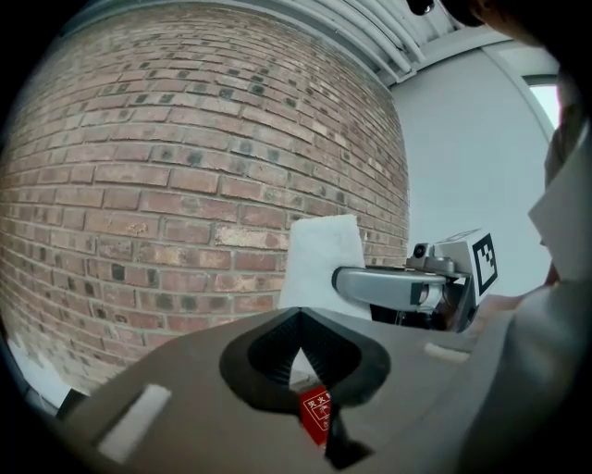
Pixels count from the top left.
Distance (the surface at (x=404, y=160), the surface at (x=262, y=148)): 103.2 centimeters
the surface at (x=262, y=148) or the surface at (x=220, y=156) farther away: the surface at (x=262, y=148)
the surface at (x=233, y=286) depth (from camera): 32.5 centimeters
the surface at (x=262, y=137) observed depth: 33.6 centimeters
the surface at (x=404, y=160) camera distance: 79.1 centimeters
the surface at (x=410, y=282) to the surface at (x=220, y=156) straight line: 42.1 centimeters
